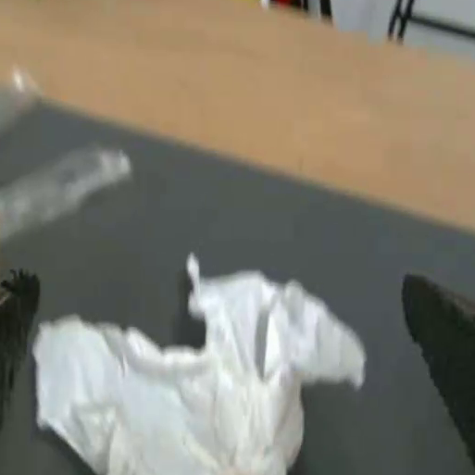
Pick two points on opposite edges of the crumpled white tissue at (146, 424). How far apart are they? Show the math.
Actual span: about 8.8 cm
Endpoints: (36, 419), (303, 432)
Span in pixels = sqrt((303 - 36)^2 + (432 - 419)^2) = 267 px
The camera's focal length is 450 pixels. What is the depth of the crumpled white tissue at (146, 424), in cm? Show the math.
Depth = focal length * actual span / span in pixels = 450 * 8.8 / 267 = 14.8 cm
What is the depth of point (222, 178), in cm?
25.8
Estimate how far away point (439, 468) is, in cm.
16.6
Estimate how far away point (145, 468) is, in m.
0.129
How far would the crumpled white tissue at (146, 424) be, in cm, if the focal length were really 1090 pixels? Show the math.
Depth = focal length * actual span / span in pixels = 1090 * 8.8 / 267 = 35.9 cm
